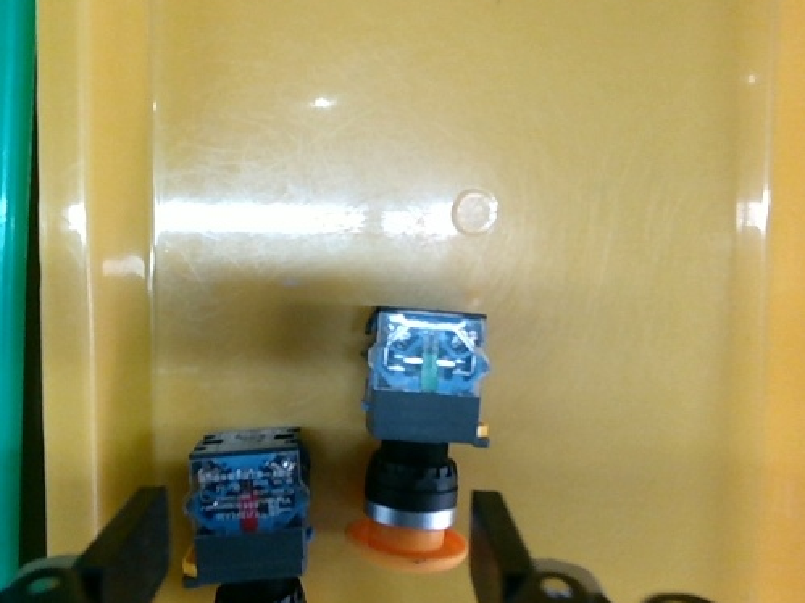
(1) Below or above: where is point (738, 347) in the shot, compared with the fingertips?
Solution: above
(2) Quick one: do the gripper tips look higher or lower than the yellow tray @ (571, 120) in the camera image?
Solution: lower
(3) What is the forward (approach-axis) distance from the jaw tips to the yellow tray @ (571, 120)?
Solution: 6.4 centimetres
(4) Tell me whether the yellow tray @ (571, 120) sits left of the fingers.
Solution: no
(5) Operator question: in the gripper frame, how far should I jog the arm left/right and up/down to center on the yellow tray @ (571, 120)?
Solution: right 8.3 centimetres, then up 11.1 centimetres
